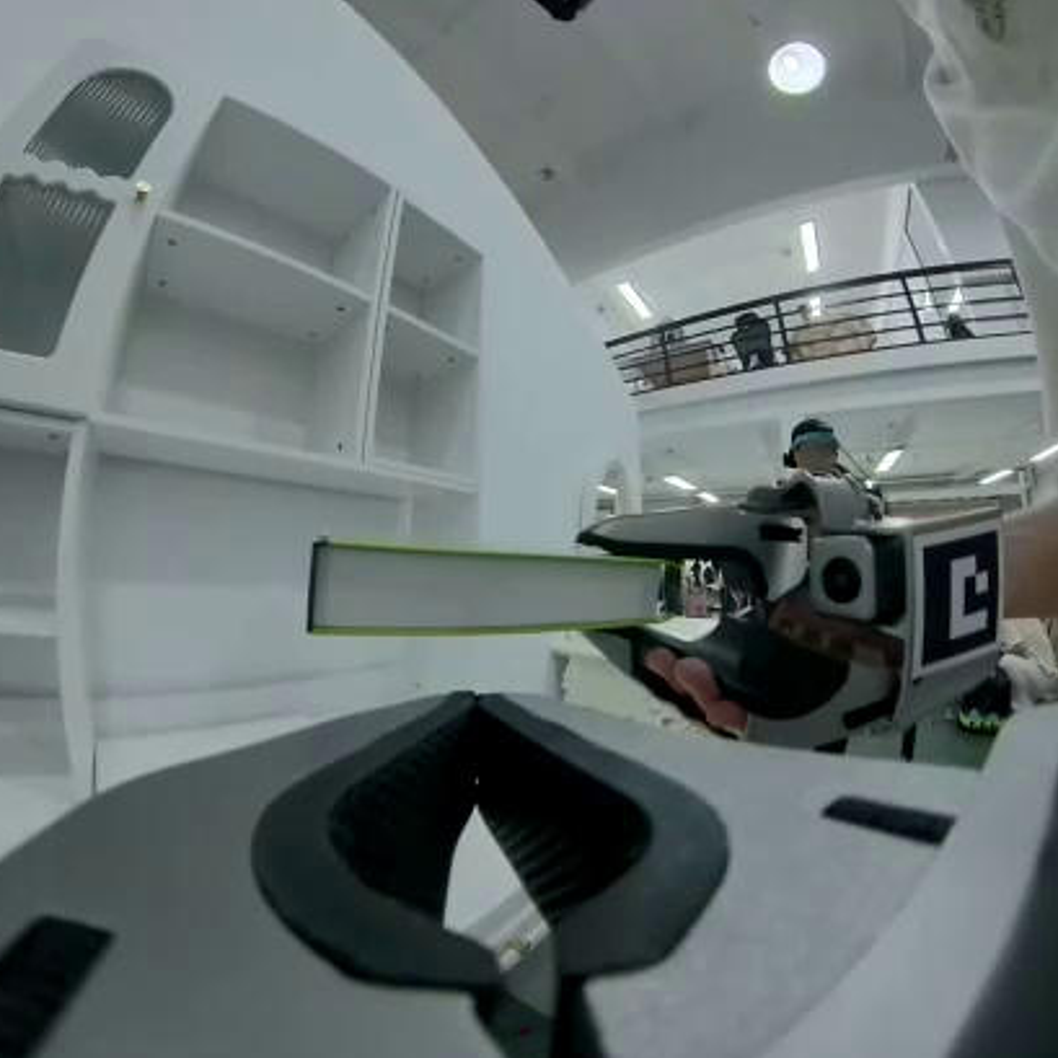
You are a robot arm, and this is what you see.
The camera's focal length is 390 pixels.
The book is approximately 2.9 cm in width.
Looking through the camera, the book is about 13.6 cm away.
